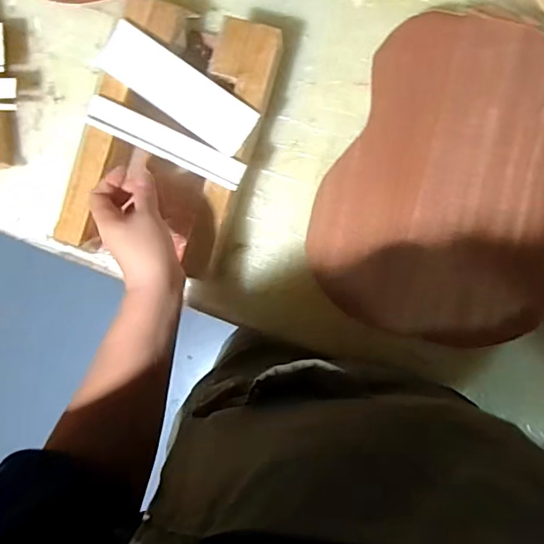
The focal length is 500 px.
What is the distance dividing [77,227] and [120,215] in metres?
0.091

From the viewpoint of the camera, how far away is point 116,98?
51.7 cm

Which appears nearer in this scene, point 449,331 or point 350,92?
point 449,331

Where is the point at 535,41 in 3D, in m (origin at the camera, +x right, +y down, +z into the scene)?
(0.255, -0.224, 0.482)

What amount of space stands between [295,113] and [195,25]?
14.9 centimetres

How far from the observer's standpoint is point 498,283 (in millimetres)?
483

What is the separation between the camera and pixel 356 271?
498 millimetres

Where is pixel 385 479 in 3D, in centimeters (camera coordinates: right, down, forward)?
(5.3, 9.7, 23.2)

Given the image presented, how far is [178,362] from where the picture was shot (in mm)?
1367

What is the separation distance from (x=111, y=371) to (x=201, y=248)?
15.0cm

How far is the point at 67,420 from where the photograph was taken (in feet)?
1.295

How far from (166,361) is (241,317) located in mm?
151

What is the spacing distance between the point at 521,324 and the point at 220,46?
1.341ft

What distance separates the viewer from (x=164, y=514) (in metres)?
0.226

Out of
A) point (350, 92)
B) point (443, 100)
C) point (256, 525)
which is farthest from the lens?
point (350, 92)

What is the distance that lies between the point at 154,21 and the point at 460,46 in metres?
0.312

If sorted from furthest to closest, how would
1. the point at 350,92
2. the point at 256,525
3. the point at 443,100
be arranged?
the point at 350,92 → the point at 443,100 → the point at 256,525

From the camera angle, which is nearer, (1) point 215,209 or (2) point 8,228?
(1) point 215,209

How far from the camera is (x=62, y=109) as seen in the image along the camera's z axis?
58.5cm

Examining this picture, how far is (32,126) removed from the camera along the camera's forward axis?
0.580 m

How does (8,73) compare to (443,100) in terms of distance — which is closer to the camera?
(443,100)

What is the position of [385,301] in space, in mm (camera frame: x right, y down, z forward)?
(114, 30, 497)

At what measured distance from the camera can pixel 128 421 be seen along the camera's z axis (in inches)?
16.43
